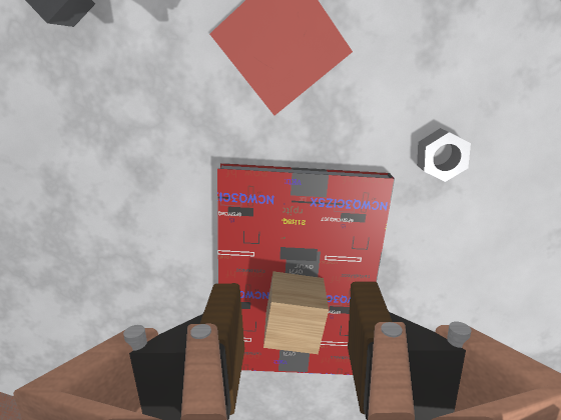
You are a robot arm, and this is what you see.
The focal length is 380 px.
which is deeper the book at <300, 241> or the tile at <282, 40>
the book
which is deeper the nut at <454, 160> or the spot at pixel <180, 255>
the spot at pixel <180, 255>
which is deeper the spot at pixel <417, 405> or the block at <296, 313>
the block at <296, 313>
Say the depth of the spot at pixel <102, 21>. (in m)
0.311 m
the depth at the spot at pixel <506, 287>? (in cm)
40.3 cm
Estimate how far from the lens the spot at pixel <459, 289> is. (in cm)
40.4 cm
